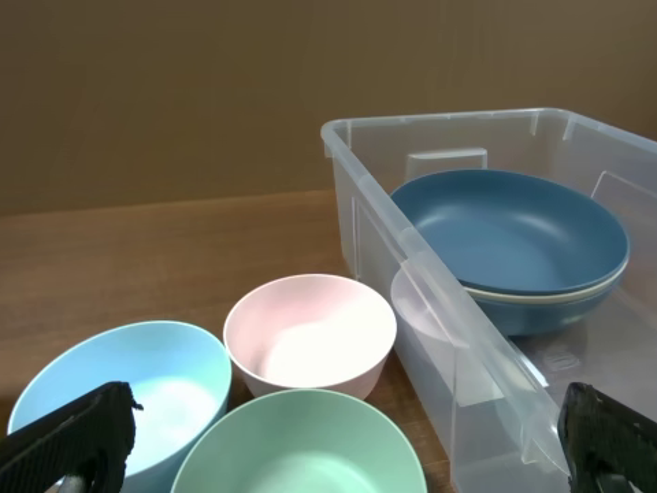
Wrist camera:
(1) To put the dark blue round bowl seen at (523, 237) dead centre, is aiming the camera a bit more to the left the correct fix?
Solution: no
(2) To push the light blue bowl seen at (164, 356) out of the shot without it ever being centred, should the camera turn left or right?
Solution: right
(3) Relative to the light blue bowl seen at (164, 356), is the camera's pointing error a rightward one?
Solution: yes
